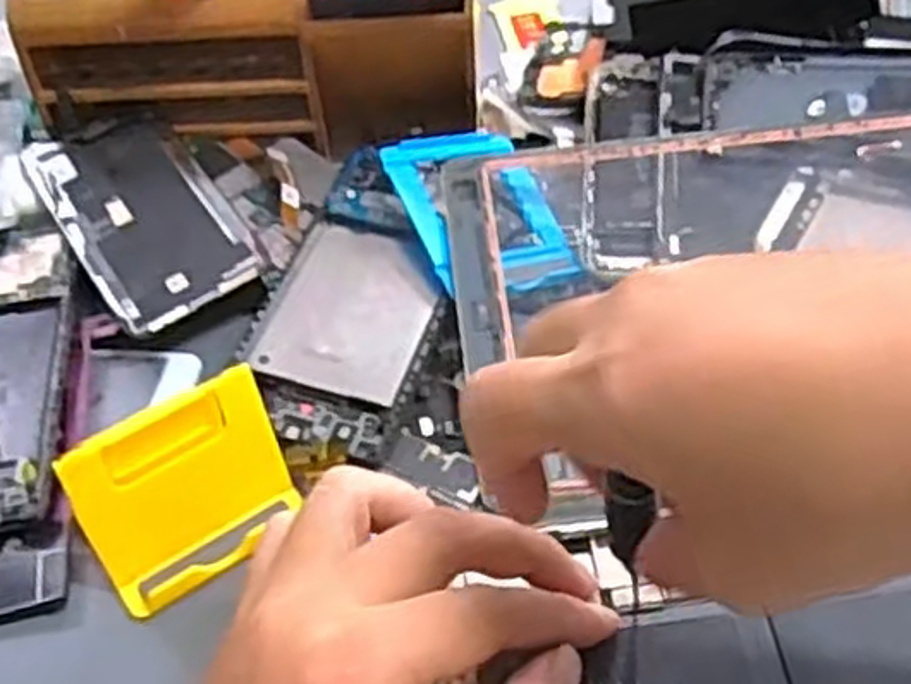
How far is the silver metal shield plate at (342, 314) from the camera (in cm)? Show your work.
Edge pixels: (385, 235), (313, 390)
Real size ≈ 7.0 cm
Apparent size = √((385 − 313)² + (390 − 235)²) = 171 px
Focal length ≈ 1120 px
Distance from the camera = focal length × real size ÷ apparent size = 1120 × 7.0 ÷ 171 = 45.8 cm
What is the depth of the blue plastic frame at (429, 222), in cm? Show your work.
Edge pixels: (381, 148), (453, 294)
Real size ≈ 7.2 cm
Apparent size = √((453 − 381)² + (294 − 148)²) = 163 px
Distance from the camera = focal length × real size ÷ apparent size = 1120 × 7.2 ÷ 163 = 49.5 cm
